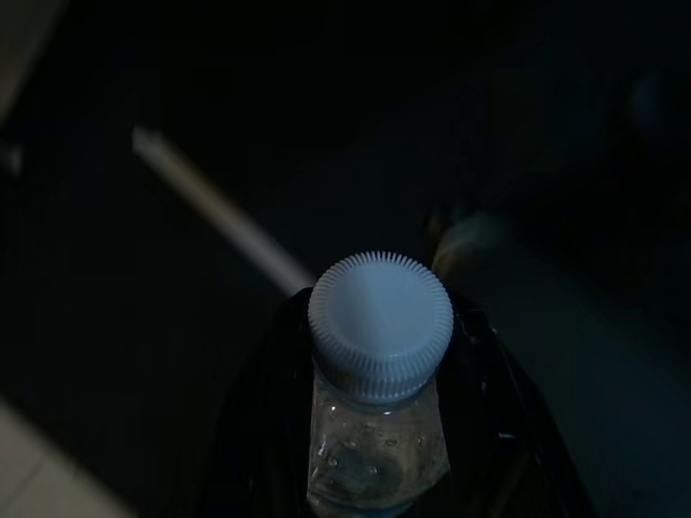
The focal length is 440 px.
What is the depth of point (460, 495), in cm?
7.4
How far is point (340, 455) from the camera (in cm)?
10.6
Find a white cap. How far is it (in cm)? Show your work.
Pixel: (380, 312)
Edges: (381, 253), (381, 403)
Apparent size = 403 - 253 = 150 px
Physical size ≈ 2.9 cm
Distance from the camera = focal length * physical size / apparent size = 440 * 2.9 / 150 = 8.5 cm
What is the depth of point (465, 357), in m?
0.08
